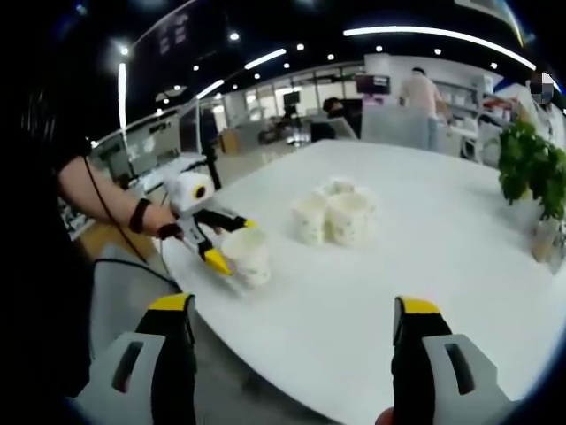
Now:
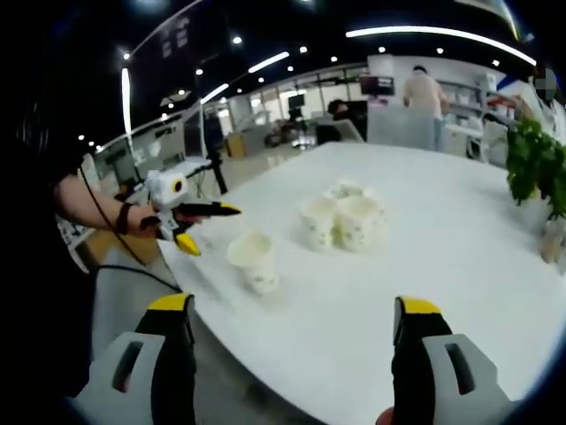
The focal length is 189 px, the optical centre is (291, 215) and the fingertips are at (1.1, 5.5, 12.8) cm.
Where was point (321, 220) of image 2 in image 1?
[313, 216]
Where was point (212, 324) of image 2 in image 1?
[208, 318]
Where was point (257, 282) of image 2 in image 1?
[251, 275]
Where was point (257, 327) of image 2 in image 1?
[251, 318]
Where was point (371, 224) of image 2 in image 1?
[363, 220]
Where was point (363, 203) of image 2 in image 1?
[354, 199]
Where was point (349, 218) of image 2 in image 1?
[340, 214]
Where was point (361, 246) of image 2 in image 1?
[352, 241]
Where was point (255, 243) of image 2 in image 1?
[249, 236]
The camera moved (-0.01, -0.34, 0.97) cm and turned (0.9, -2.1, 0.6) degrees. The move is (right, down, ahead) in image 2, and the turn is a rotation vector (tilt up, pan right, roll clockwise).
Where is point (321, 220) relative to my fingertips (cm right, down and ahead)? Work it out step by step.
In image 1: (313, 216)
Lens distortion: small
Corrected for the turn = (313, 216) rotated by (-0.9, 2.1, -0.6) degrees = (320, 219)
Shift in x = 320 - 321 = -1 px, too small to triangulate
Estimated depth ≈ 32.2 cm
Right of the camera = (x - centre x) * depth / focal length = (321 - 291) * 32.2 / 189 = 5.1 cm
Down from the camera = (y - centre y) * depth / focal length = (220 - 215) * 32.2 / 189 = 0.9 cm
From the fingertips = (right, down, depth) - fingertips = (5.1, 0.9, 32.2) - (1.1, 5.5, 12.8) = (4.0, -4.6, 19.4) cm
Would closing now pinch that exact spot? no
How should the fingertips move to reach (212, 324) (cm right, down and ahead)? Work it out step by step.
In image 1: (208, 318)
Lens distortion: too large to triangulate
Estimated depth ≈ 24.9 cm
Right of the camera ≈ -12.8 cm
Down from the camera ≈ 17.6 cm
From the fingertips = (right, down, depth) - fingertips = (-12.8, 17.6, 24.9) - (1.1, 5.5, 12.8) = (-13.9, 12.1, 12.1) cm
Would closing now pinch that exact spot? no
